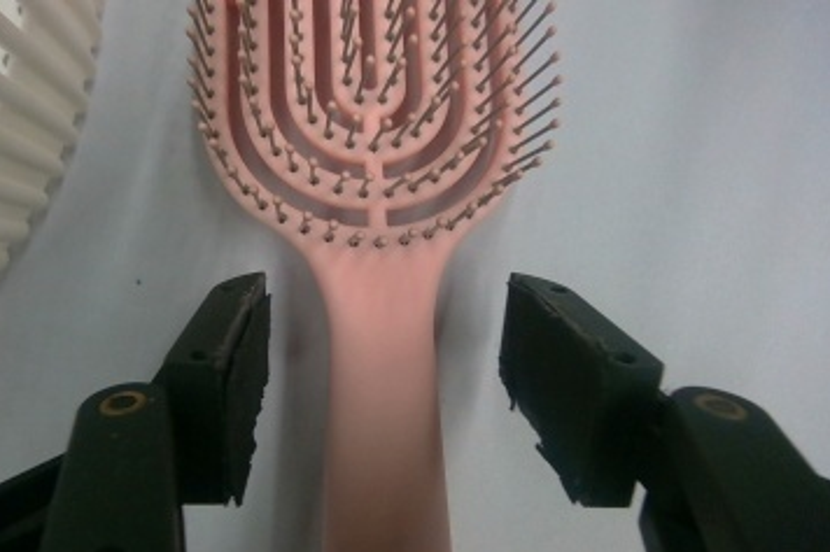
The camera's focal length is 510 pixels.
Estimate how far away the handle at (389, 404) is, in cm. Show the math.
True size ≈ 1.9 cm
Opposite edges: (328, 406), (438, 404)
Size in pixels = √((438 − 328)² + (406 − 404)²) = 110 px
Distance = focal length × true size ÷ size in pixels = 510 × 1.9 ÷ 110 = 8.8 cm
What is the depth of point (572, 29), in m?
0.123
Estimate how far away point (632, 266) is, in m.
0.123
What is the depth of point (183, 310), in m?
0.118
